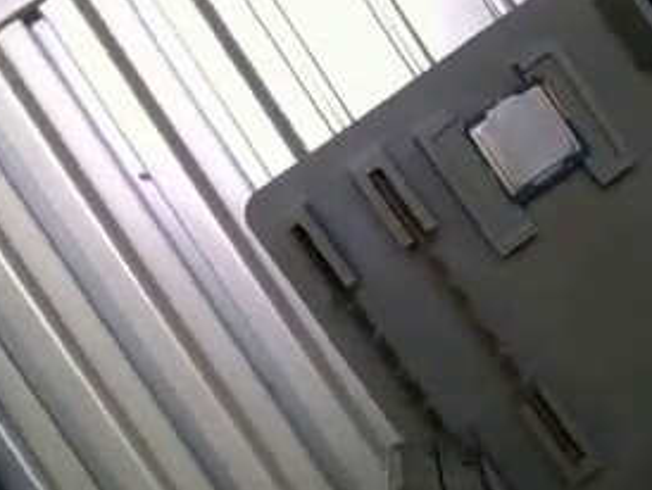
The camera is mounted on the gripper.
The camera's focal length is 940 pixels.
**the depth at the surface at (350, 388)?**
approx. 380 mm

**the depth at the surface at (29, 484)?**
approx. 388 mm

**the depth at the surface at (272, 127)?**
approx. 373 mm

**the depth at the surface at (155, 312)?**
approx. 381 mm

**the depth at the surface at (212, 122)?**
approx. 374 mm

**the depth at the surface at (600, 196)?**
approx. 362 mm

